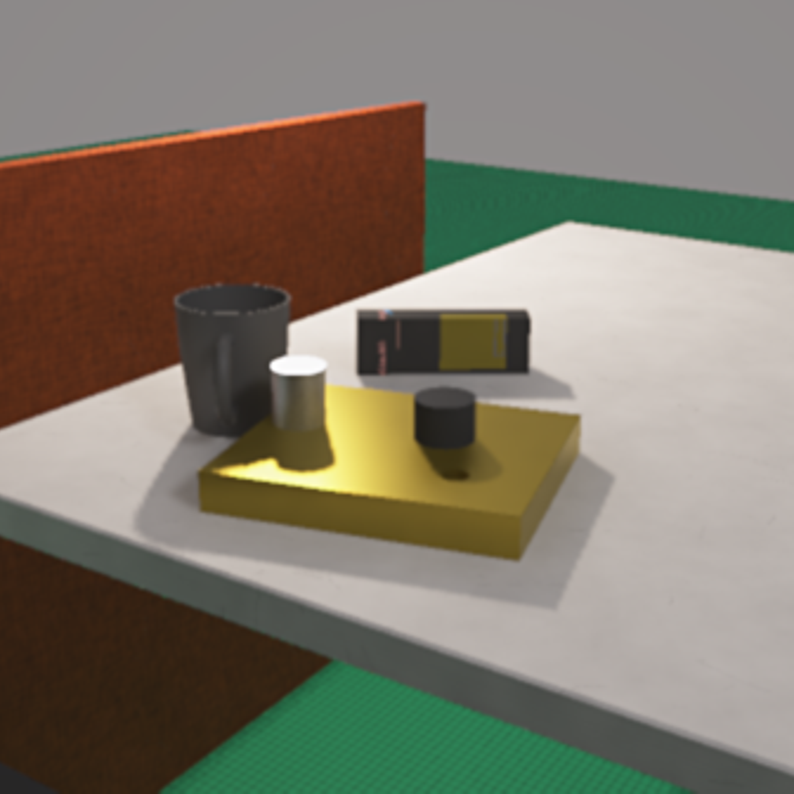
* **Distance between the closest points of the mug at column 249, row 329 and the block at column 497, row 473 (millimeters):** 12 millimeters
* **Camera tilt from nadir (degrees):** 70 deg
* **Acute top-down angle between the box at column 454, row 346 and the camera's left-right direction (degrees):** 1 deg
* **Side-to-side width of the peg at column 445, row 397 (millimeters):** 40 millimeters
